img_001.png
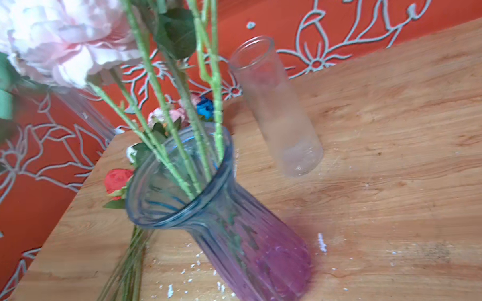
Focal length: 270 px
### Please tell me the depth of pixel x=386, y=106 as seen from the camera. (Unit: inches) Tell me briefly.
17.8 inches or so.

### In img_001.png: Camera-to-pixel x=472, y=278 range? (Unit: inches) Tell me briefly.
9.5 inches, roughly.

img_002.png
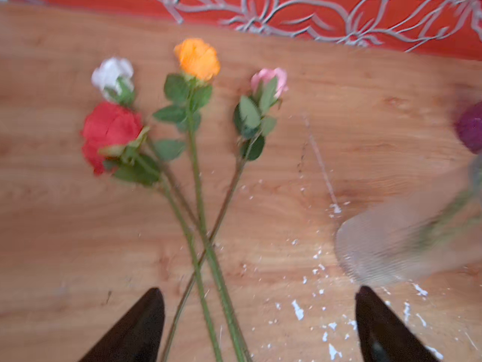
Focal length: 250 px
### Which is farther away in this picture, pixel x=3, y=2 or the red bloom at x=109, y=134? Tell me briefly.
Pixel x=3, y=2 is the more distant one.

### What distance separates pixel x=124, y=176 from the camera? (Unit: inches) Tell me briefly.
Depth: 11.9 inches.

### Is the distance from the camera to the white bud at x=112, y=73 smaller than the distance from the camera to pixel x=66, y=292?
no

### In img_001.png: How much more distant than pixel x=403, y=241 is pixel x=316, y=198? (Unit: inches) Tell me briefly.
Pixel x=316, y=198 sits 4.1 inches further back.

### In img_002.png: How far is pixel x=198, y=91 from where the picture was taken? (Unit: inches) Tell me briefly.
Depth: 15.9 inches.

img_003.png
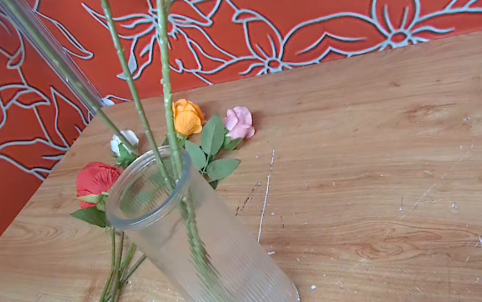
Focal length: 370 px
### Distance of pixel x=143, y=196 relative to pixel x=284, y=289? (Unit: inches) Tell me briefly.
Around 6.2 inches, point to point.

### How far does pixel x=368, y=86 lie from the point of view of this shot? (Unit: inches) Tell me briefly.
Estimated at 21.5 inches.

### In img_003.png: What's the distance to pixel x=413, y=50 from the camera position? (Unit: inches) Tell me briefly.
Around 21.8 inches.

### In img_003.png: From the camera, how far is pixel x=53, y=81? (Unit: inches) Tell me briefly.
I'd say 36.0 inches.

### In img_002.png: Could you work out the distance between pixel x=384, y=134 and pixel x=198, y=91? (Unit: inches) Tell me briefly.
They're about 13.3 inches apart.

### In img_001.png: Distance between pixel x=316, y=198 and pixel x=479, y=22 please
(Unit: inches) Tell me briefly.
My estimate is 17.5 inches.

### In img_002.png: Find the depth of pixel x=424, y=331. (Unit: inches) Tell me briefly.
I'd estimate 12.6 inches.

